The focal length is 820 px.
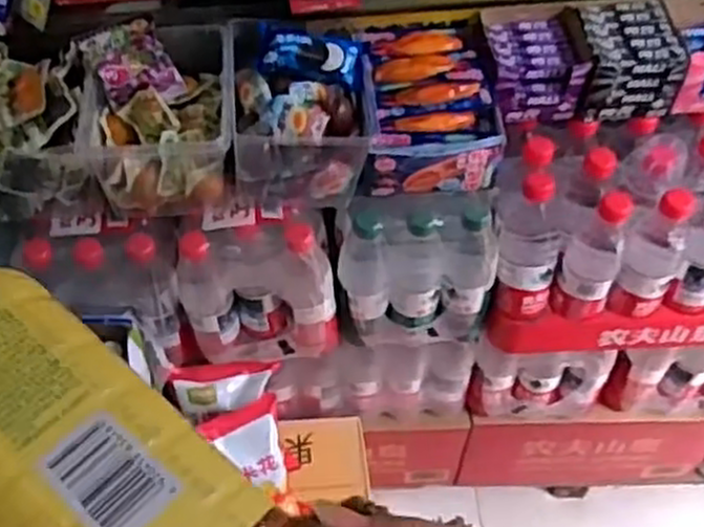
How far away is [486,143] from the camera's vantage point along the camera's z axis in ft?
2.904

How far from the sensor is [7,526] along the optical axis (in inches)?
8.90

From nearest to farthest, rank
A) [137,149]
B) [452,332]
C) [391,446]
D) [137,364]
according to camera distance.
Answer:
[137,149] < [137,364] < [452,332] < [391,446]

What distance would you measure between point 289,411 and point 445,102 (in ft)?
1.705

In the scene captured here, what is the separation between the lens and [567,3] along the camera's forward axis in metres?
0.986

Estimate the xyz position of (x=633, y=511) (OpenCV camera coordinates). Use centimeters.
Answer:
(50.7, 45.2, 153.9)

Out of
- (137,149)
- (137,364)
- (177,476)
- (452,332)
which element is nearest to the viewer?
(177,476)

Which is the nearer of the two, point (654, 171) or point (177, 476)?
point (177, 476)

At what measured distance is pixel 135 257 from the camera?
91.3cm

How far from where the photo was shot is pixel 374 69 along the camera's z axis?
3.043ft

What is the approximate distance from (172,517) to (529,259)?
31.37 inches

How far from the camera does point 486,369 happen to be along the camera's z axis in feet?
3.895

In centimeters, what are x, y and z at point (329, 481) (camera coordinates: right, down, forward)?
(-3.2, 31.4, 118.0)

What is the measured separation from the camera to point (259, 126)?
0.867m

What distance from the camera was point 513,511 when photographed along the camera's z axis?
5.040ft

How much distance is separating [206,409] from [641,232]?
0.570 m

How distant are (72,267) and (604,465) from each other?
95.9 cm

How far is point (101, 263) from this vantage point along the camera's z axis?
0.935 meters

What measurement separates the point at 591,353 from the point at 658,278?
169mm

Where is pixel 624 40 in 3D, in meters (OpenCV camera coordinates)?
(0.297, -0.245, 0.946)

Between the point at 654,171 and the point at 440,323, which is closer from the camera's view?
the point at 654,171

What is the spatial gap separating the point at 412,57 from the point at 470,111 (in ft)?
0.297
